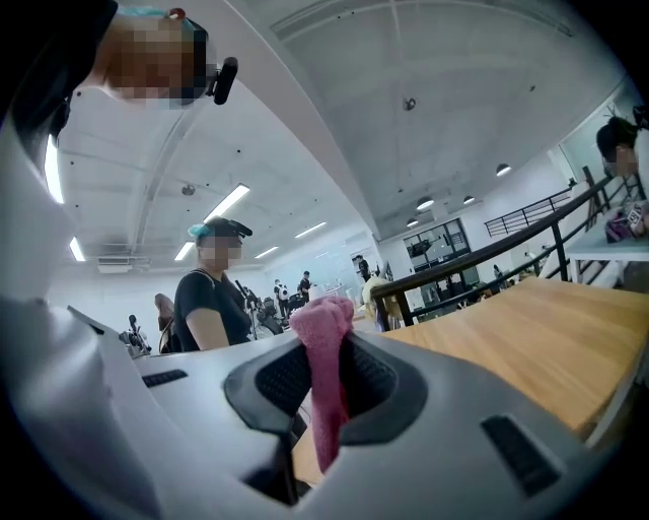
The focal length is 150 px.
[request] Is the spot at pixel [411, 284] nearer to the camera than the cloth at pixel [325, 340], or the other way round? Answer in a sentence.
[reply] Between the cloth at pixel [325, 340] and the spot at pixel [411, 284], the one that comes first in depth is the cloth at pixel [325, 340].
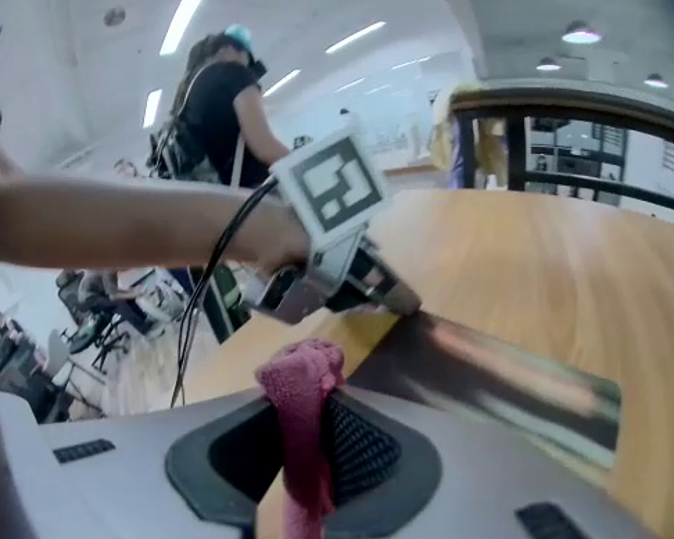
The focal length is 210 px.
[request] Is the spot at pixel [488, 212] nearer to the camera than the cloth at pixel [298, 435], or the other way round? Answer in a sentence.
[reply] Between the cloth at pixel [298, 435] and the spot at pixel [488, 212], the one that comes first in depth is the cloth at pixel [298, 435].
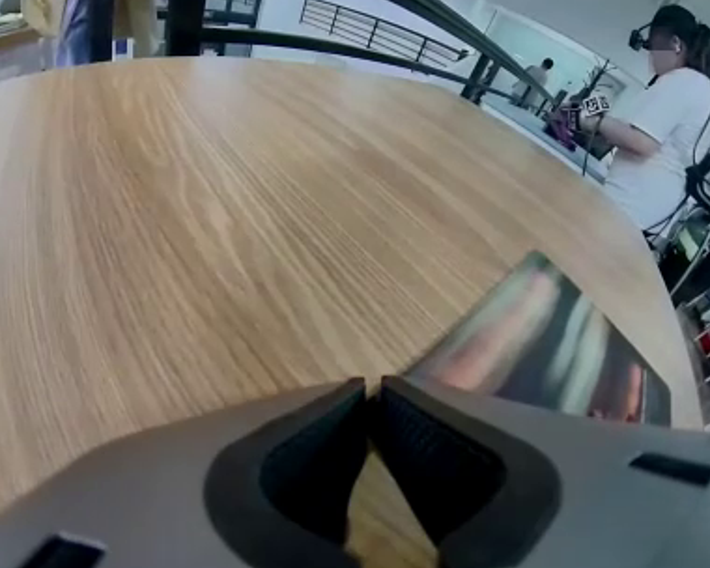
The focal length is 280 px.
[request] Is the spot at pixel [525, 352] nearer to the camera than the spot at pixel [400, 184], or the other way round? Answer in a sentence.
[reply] Between the spot at pixel [400, 184] and the spot at pixel [525, 352], the one that comes first in depth is the spot at pixel [525, 352].
